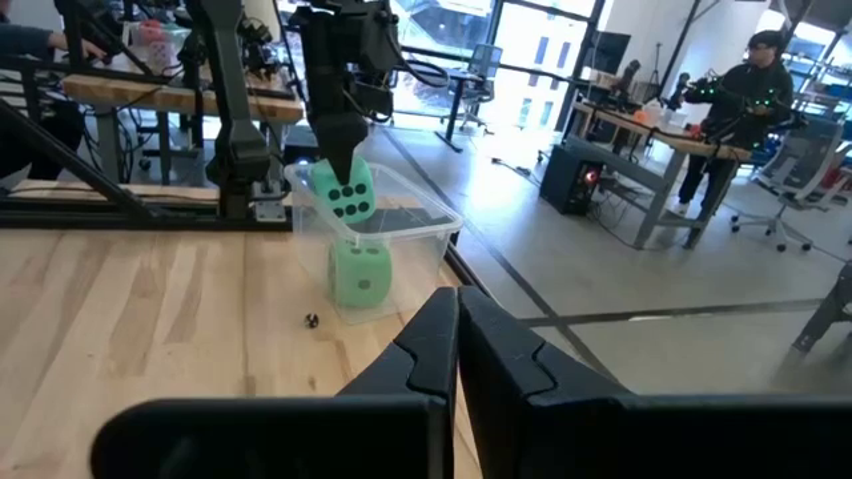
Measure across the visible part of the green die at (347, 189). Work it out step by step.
Real size ≈ 7.8 cm
Edges: (317, 194), (371, 186)
Apparent size = √((371 − 317)² + (194 − 186)²) = 55 px
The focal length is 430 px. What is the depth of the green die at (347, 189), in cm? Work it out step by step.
Depth = focal length × real size / apparent size = 430 × 7.8 / 55 = 61.0 cm
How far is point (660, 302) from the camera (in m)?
2.547
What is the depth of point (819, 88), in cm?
418.2
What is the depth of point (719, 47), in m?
3.663
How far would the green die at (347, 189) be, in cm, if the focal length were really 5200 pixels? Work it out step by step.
Depth = focal length × real size / apparent size = 5200 × 7.8 / 55 = 737.5 cm
